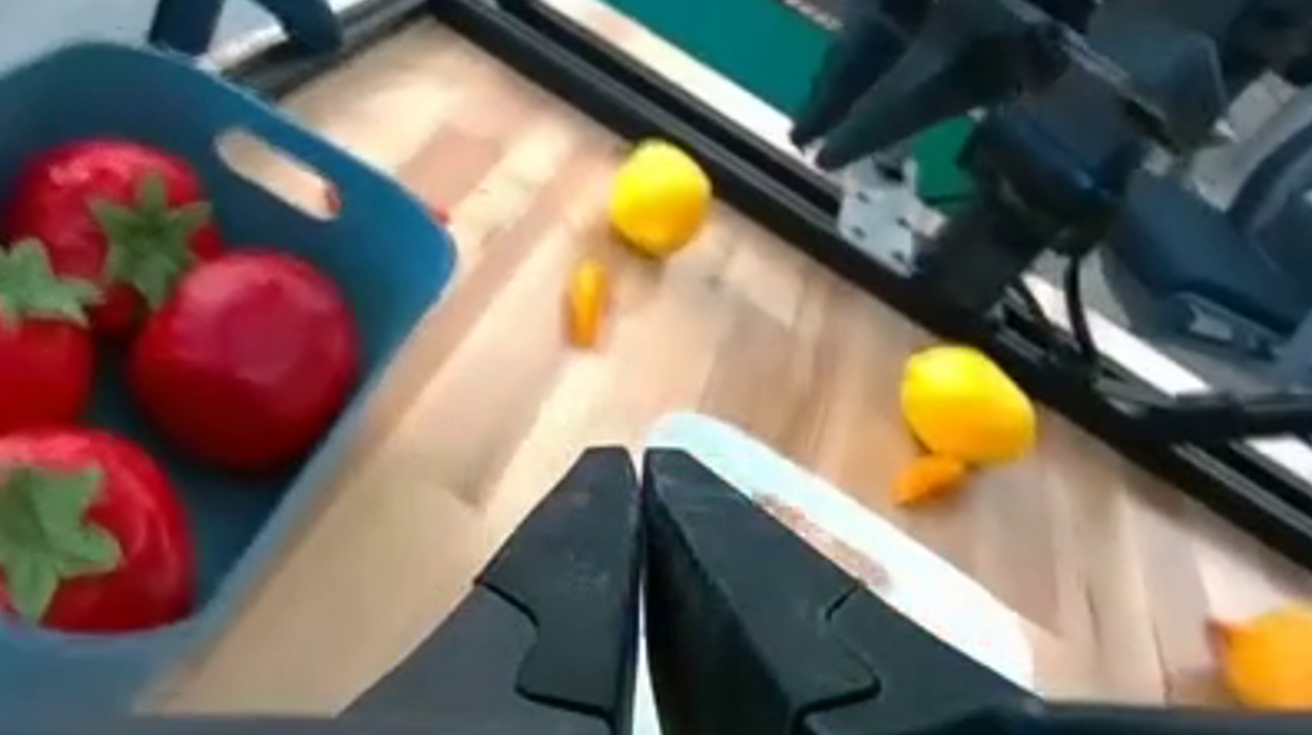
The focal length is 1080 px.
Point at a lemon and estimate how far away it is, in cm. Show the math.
Pixel: (660, 180)
Edge pixels: (625, 241), (691, 158)
Apparent size = √((691 - 625)² + (241 - 158)²) = 106 px
Actual size ≈ 5.5 cm
Depth = focal length · actual size / apparent size = 1080 · 5.5 / 106 = 56.0 cm
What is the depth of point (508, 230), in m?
0.53
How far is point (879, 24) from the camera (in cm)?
38.8
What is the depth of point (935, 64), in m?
0.38
